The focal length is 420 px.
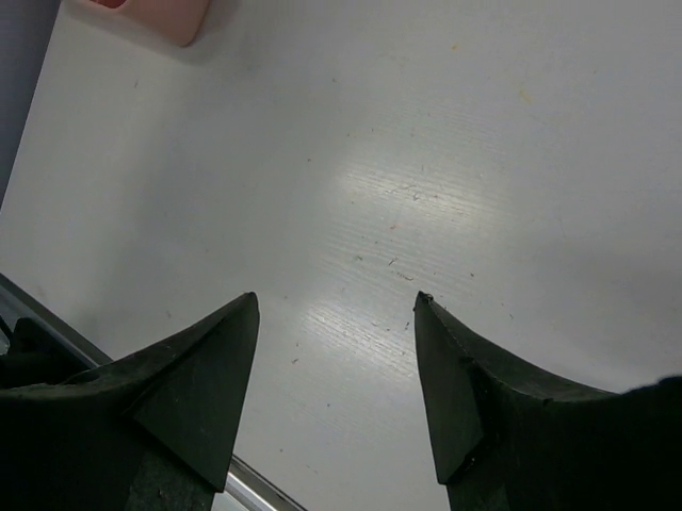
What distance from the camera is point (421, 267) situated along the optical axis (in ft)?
1.070

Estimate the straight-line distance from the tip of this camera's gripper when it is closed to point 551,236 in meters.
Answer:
0.202

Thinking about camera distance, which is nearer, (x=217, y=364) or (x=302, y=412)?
(x=217, y=364)

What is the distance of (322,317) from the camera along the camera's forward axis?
14.19 inches

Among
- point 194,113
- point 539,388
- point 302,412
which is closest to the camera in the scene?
point 539,388

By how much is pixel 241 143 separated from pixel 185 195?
8.7cm

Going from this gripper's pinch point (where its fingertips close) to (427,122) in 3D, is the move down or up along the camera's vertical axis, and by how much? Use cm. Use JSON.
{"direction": "up", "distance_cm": 12.3}

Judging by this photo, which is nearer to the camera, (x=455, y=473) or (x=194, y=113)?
(x=455, y=473)

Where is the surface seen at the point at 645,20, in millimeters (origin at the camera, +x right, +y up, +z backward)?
(195, 153, -273)

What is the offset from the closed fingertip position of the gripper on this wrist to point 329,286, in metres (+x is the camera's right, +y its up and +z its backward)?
(-0.012, -0.010, -0.211)

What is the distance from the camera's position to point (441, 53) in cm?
33.3

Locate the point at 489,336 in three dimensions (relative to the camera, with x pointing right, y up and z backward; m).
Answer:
(0.100, -0.060, -0.299)

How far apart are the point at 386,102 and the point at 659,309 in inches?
9.73

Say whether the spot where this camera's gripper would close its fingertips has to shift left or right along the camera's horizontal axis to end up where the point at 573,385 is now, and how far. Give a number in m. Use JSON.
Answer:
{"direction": "right", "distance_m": 0.046}

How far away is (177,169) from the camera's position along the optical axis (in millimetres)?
456

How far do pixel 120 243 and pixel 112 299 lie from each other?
6.7 cm

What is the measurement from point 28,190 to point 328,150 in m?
0.490

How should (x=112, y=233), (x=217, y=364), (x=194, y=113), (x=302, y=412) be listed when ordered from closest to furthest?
1. (x=217, y=364)
2. (x=302, y=412)
3. (x=194, y=113)
4. (x=112, y=233)

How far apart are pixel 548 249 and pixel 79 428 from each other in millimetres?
292

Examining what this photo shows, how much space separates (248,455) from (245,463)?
11 mm

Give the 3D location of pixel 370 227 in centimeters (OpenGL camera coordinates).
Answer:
(1.7, 2.2, -34.8)

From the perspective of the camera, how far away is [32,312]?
55.2 cm

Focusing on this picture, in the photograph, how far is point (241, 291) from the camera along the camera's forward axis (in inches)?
15.84

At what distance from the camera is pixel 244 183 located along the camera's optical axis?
1.352 feet

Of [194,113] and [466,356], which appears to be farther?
[194,113]

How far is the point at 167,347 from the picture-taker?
0.094 meters

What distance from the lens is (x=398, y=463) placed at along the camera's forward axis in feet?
1.049
